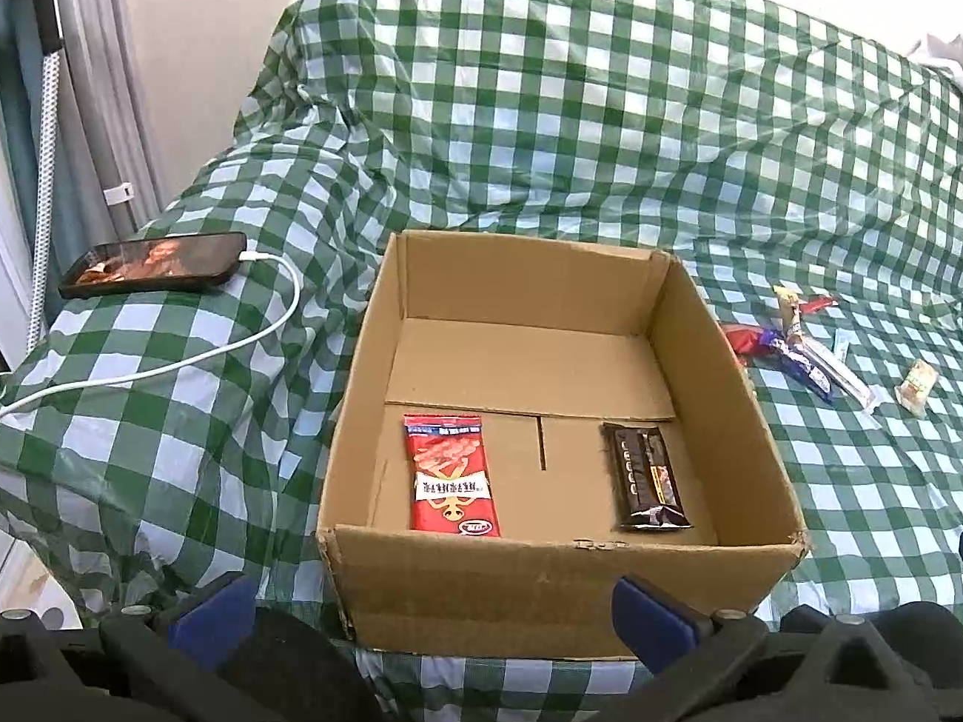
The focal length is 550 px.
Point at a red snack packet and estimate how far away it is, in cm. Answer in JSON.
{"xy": [448, 474], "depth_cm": 41.2}
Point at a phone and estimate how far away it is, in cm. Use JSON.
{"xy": [152, 265], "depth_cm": 38.3}
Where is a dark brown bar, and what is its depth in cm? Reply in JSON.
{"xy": [648, 474], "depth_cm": 40.4}
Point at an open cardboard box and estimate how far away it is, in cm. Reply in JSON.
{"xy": [556, 588], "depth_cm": 28.8}
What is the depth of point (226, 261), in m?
0.389
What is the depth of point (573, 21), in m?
0.580
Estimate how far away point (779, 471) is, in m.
0.296
